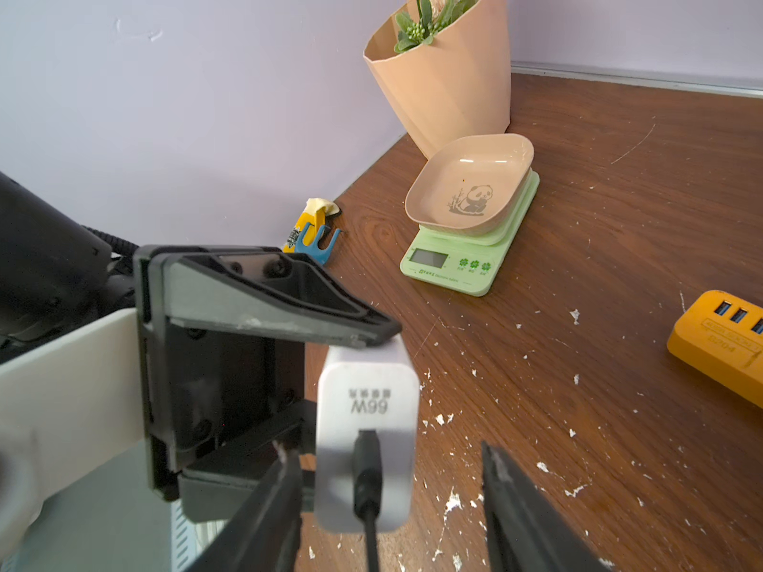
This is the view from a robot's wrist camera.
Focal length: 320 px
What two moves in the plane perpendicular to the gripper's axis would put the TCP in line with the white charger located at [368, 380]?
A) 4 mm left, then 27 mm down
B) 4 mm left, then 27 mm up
B
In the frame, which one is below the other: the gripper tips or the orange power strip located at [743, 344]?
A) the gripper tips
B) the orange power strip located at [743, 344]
A
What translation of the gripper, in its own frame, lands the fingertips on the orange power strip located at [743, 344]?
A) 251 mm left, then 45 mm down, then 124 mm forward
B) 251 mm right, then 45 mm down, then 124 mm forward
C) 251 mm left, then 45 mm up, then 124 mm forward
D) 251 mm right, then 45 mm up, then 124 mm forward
B
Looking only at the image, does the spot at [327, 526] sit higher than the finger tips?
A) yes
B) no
B
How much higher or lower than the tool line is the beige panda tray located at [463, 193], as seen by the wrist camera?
2 mm up
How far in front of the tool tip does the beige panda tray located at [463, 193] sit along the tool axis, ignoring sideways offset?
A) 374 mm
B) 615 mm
A
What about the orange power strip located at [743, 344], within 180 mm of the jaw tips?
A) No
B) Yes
A
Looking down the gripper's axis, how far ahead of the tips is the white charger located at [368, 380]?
6 mm
